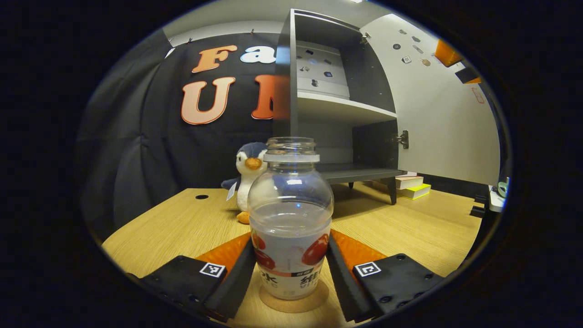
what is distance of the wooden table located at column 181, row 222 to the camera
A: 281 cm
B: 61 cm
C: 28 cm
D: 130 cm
C
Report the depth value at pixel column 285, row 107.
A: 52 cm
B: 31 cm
B
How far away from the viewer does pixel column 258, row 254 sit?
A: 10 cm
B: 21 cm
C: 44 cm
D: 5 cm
A
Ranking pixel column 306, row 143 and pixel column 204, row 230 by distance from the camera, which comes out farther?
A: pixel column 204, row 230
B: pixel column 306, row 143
A
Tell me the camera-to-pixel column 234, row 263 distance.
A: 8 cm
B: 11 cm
A
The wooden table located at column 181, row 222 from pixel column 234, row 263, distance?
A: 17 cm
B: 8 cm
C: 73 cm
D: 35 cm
D
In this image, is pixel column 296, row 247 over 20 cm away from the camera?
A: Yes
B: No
B
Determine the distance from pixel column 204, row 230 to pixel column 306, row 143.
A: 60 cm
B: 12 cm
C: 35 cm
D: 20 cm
C
